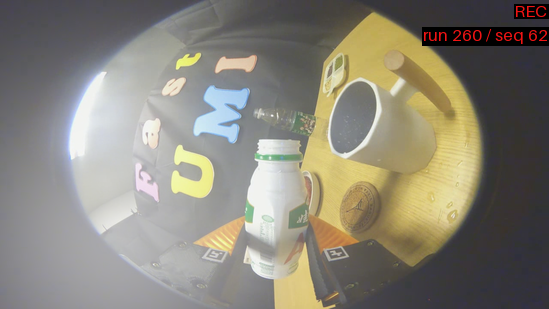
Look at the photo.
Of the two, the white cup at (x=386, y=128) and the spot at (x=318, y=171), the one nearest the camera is the white cup at (x=386, y=128).
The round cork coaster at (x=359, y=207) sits 20 cm from the camera.
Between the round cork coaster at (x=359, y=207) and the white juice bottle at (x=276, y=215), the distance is 18 cm.
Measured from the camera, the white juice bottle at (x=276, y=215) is 9 cm away.
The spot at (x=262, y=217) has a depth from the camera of 10 cm.
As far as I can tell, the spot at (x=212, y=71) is 65 cm from the camera.
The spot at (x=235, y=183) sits 70 cm from the camera.
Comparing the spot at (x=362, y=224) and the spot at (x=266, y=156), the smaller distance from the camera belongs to the spot at (x=266, y=156).
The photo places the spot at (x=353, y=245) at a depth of 6 cm.
